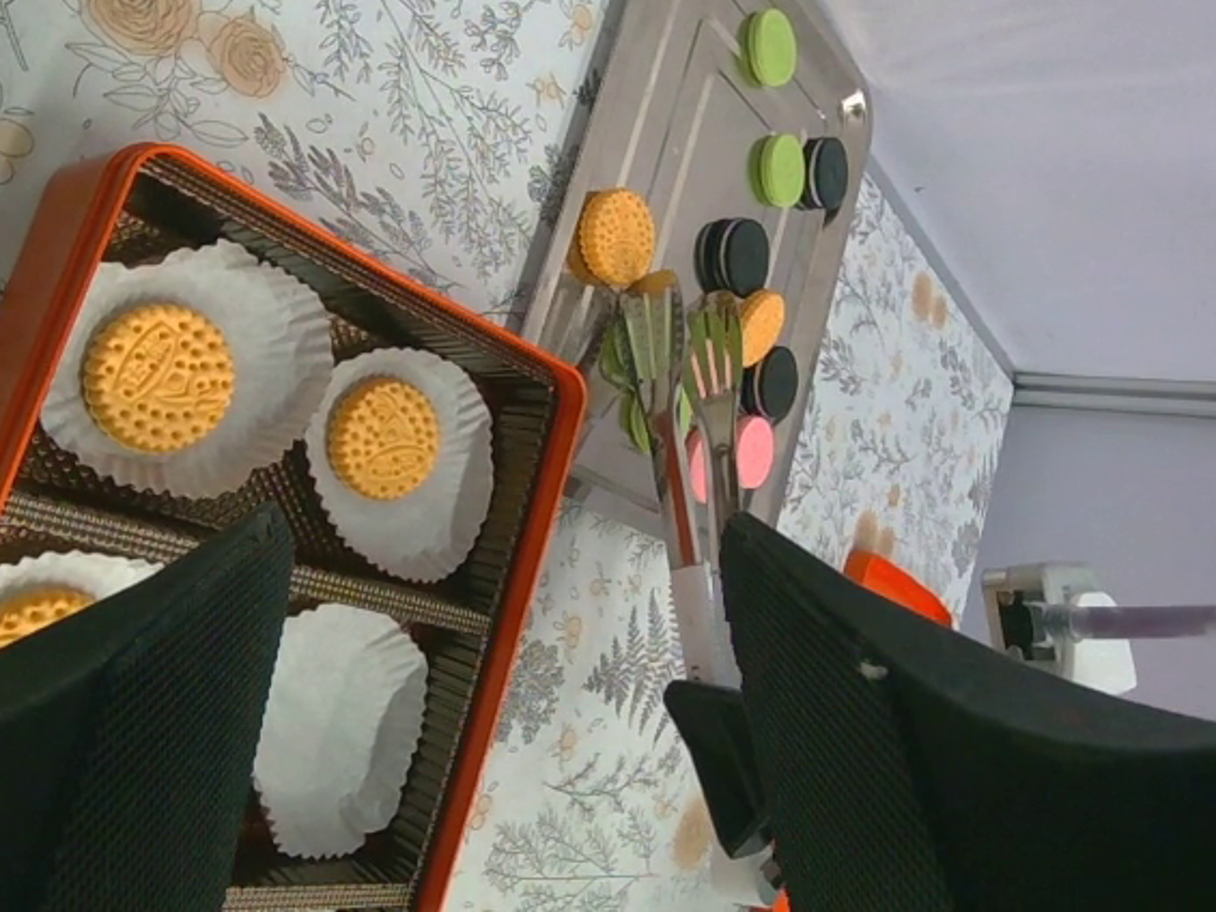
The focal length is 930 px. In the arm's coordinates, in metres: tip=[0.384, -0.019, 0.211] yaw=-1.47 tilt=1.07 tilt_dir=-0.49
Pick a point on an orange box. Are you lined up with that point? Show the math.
Orange box: pixel (24, 504)
Going straight down, the gripper lands at: (70, 438)
Error right in the image ≈ -0.024 m
Error up in the image ≈ -0.015 m
Image right, in the arm's axes = (cos(yaw), sin(yaw)) = (cos(-1.47), sin(-1.47)) = (0.101, -0.995)
Image up, in the arm's axes = (-sin(yaw), cos(yaw)) = (0.995, 0.101)
Move = error right × image right + error up × image up = -0.024 × (0.101, -0.995) + (-0.015) × (0.995, 0.101) = (-0.017, 0.022) m
Goal = tip + move = (0.384, -0.019) + (-0.017, 0.022) = (0.367, 0.003) m
Length of the move = √((-0.017)² + 0.022²) = 0.028 m
Lined up (within 0.02 m)? 0.028 ≥ 0.02, so no
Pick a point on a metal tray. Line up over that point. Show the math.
Metal tray: pixel (679, 121)
Going straight down, the gripper lands at: (70, 438)
Error right in the image ≈ 0.322 m
Error up in the image ≈ 0.152 m
Image right, in the arm's axes = (cos(yaw), sin(yaw)) = (cos(-1.47), sin(-1.47)) = (0.101, -0.995)
Image up, in the arm's axes = (-sin(yaw), cos(yaw)) = (0.995, 0.101)
Move = error right × image right + error up × image up = 0.322 × (0.101, -0.995) + 0.152 × (0.995, 0.101) = (0.184, -0.305) m
Goal = tip + move = (0.384, -0.019) + (0.184, -0.305) = (0.568, -0.324) m
Length of the move = √(0.184² + (-0.305)²) = 0.356 m
Lined up to begin with (within 0.02 m)? 0.356 ≥ 0.02, so no
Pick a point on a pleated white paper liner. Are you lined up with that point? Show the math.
Pleated white paper liner: pixel (265, 310)
Going straight down, the gripper lands at: (70, 438)
Error right in the image ≈ 0.063 m
Error up in the image ≈ 0.040 m
Image right, in the arm's axes = (cos(yaw), sin(yaw)) = (cos(-1.47), sin(-1.47)) = (0.101, -0.995)
Image up, in the arm's axes = (-sin(yaw), cos(yaw)) = (0.995, 0.101)
Move = error right × image right + error up × image up = 0.063 × (0.101, -0.995) + 0.040 × (0.995, 0.101) = (0.046, -0.059) m
Goal = tip + move = (0.384, -0.019) + (0.046, -0.059) = (0.430, -0.078) m
Length of the move = √(0.046² + (-0.059)²) = 0.075 m
Lined up (within 0.02 m)? 0.075 ≥ 0.02, so no
